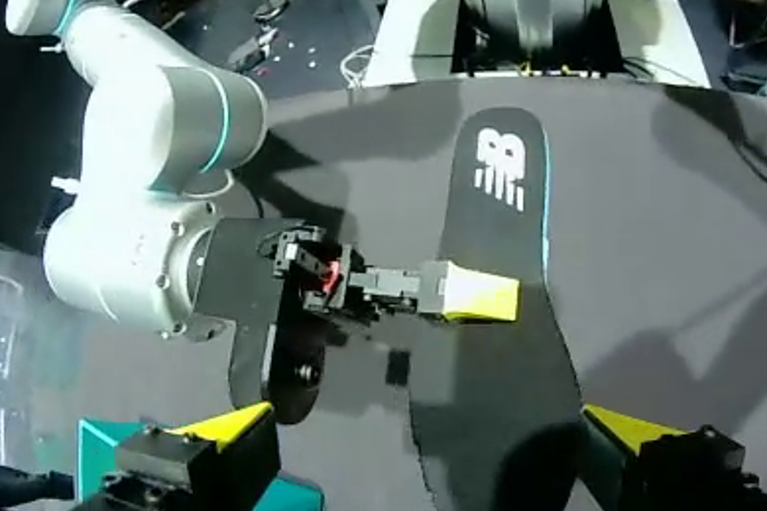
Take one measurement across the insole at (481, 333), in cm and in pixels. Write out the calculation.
Real span ~ 7.2 cm
Opposite edges: (418, 339), (557, 327)
Apparent span = sqrt((557 - 418)**2 + (339 - 327)**2) = 140 px
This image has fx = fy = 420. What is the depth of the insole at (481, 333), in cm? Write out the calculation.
Depth = focal length * real span / apparent span = 420 * 7.2 / 140 = 21.6 cm
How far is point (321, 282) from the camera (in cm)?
20.6
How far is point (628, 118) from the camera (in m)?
0.529
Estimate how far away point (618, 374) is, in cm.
43.7
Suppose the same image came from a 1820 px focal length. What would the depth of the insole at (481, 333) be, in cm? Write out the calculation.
Depth = focal length * real span / apparent span = 1820 * 7.2 / 140 = 93.6 cm
